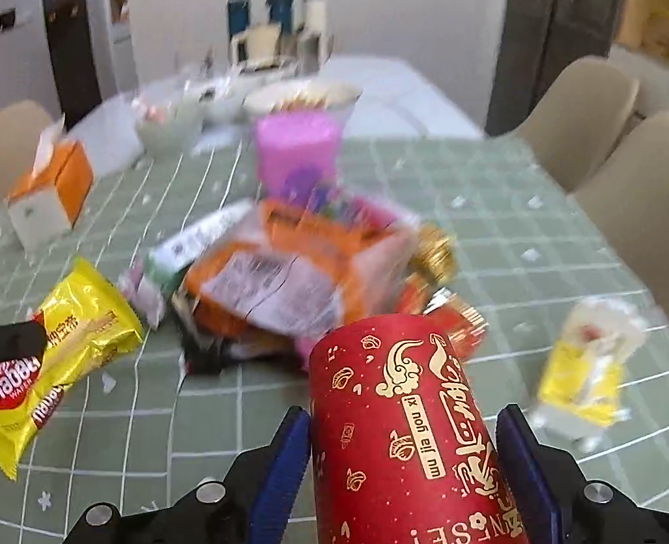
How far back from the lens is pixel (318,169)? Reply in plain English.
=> In camera coordinates, pixel (318,169) has a depth of 38.6 centimetres.
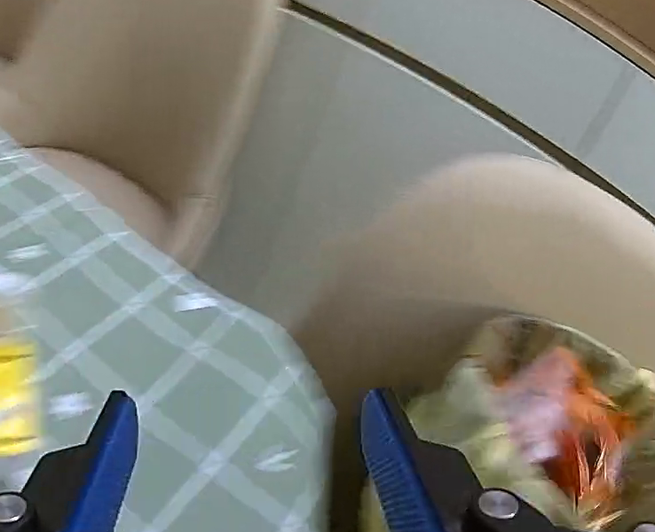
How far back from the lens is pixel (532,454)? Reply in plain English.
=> In camera coordinates, pixel (532,454) has a depth of 29.3 centimetres.
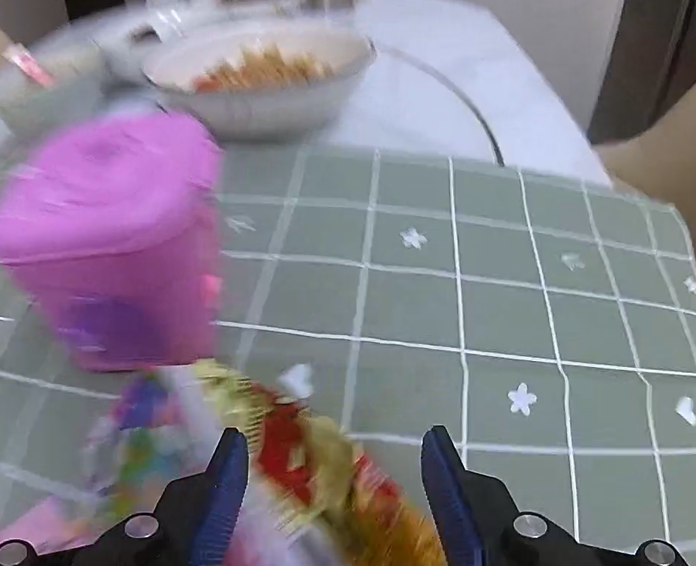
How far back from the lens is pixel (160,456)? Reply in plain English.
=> In camera coordinates, pixel (160,456) has a depth of 14.1 centimetres.
